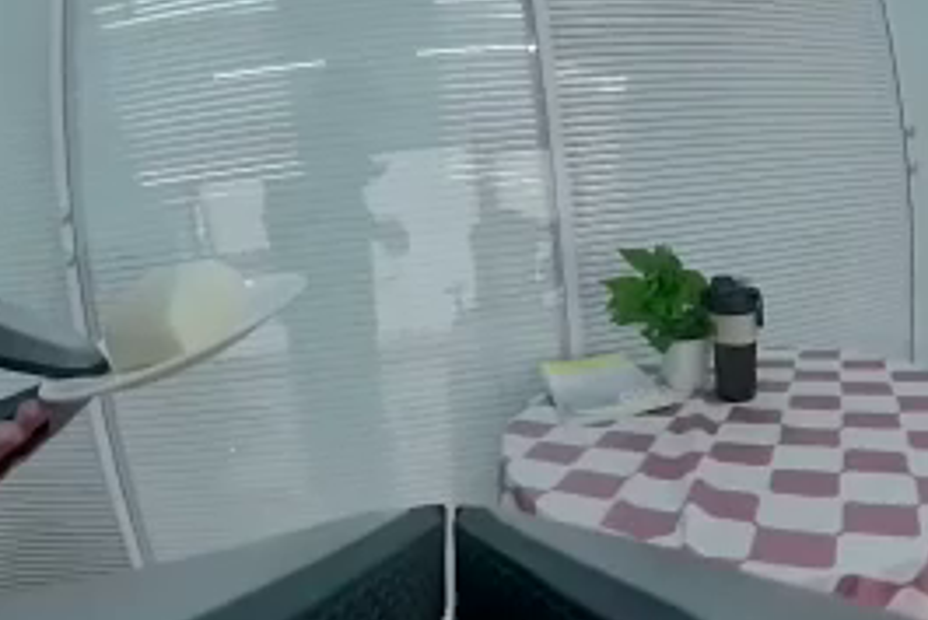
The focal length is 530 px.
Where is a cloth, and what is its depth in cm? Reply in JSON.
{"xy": [866, 478], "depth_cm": 52.7}
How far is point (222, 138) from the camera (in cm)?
109.4
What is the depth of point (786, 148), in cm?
123.9
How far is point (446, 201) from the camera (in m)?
1.156
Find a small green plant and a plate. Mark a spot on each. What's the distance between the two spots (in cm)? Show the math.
Small green plant: pixel (663, 299), depth ≈ 91.3 cm
Plate: pixel (103, 383), depth ≈ 24.1 cm
Offset across the image ≈ 54.8 cm
Depth offset = 91.3 - 24.1 = 67.2 cm
Distance = √(offset across the image² + depth offset²) = √(54.8² + 67.2²) = 86.7 cm
